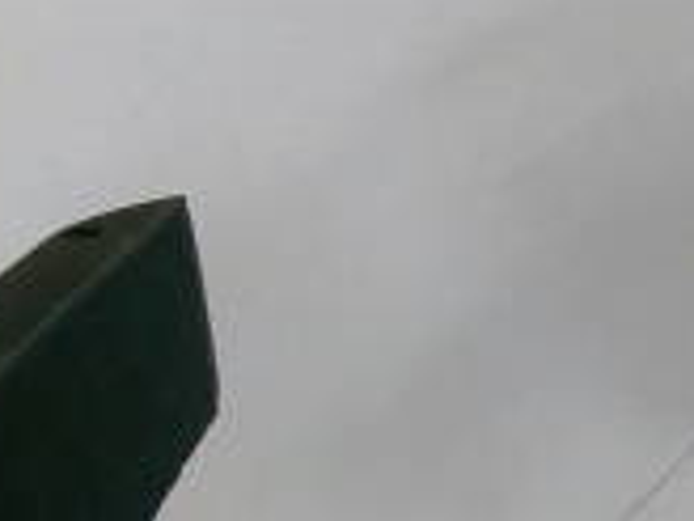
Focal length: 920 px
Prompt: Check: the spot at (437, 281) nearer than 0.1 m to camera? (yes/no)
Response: no

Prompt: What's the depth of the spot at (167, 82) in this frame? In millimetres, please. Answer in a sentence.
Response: Measured from the camera, the spot at (167, 82) is 318 mm away.

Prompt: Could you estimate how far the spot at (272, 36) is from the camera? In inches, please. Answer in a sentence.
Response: The spot at (272, 36) is at a depth of 13.1 in.

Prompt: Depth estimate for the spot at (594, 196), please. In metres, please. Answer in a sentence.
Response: Looking through the camera, the spot at (594, 196) is about 0.286 m away.

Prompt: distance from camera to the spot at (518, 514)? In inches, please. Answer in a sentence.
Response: The depth of the spot at (518, 514) is 8.8 in.

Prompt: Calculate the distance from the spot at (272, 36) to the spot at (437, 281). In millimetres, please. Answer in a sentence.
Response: The Euclidean distance from the spot at (272, 36) to the spot at (437, 281) measures 115 mm.

